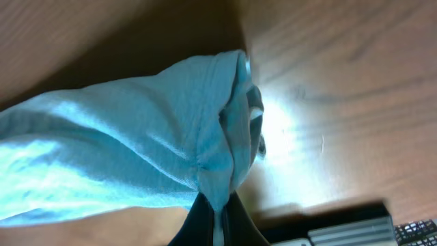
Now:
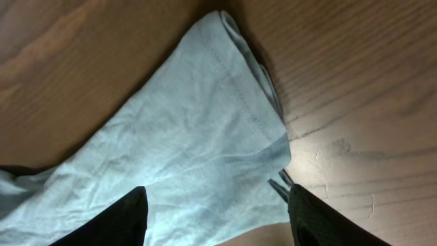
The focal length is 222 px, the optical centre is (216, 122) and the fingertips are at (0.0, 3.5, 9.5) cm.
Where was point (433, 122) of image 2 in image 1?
[371, 68]
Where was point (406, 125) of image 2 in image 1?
[351, 70]
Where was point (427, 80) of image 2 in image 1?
[369, 28]
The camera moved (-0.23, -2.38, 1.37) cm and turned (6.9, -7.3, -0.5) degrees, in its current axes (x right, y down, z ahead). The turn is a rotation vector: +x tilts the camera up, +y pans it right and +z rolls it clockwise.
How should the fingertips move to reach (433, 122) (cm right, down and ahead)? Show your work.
Same point in image 1: (371, 68)
Lens distortion: small
Corrected for the turn = (371, 68) rotated by (-6.9, 7.3, 0.5) degrees = (413, 93)
Shift in y = 93 - 122 = -29 px
Pixels from centre = 93 - 122 = -29 px
Depth = (focal length * move down - pixels from centre * move ahead) / shift = (222 * (-2.38) - (-29) * 1.37) / (-29) = (-528.36 - (-39.73)) / (-29) = -488.63 / (-29) = 16.8 cm
Right of the camera ~ 16.6 cm
Down from the camera ~ 0.0 cm
Offset = (right, down, depth) - fingertips = (16.6, 0.0, 16.8) - (0.0, 3.5, 9.5) = (16.6, -3.5, 7.3) cm
Would closing now pinch that exact spot? no
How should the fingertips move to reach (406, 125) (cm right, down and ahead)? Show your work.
Same point in image 1: (351, 70)
Lens distortion: small
Corrected for the turn = (351, 70) rotated by (-6.9, 7.3, 0.5) degrees = (390, 96)
Shift in y = 96 - 125 = -29 px
Pixels from centre = 96 - 122 = -26 px
Depth = (focal length * move down - pixels from centre * move ahead) / shift = (222 * (-2.38) - (-26) * 1.37) / (-29) = (-528.36 - (-35.62)) / (-29) = -492.74 / (-29) = 17.0 cm
Right of the camera ~ 14.7 cm
Down from the camera ~ 0.3 cm
Offset = (right, down, depth) - fingertips = (14.7, 0.3, 17.0) - (0.0, 3.5, 9.5) = (14.7, -3.2, 7.5) cm
Would closing now pinch that exact spot? no
